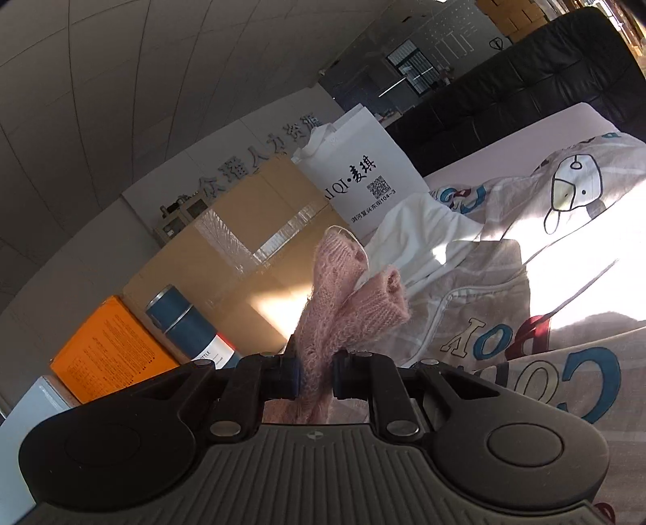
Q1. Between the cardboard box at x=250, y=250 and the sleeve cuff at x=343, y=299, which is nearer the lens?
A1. The sleeve cuff is closer.

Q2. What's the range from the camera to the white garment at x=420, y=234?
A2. 42.1 cm, roughly.

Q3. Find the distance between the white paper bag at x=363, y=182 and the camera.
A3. Roughly 65.8 cm.

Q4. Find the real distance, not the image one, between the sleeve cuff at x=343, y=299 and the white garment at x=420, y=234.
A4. Looks like 33.6 cm.

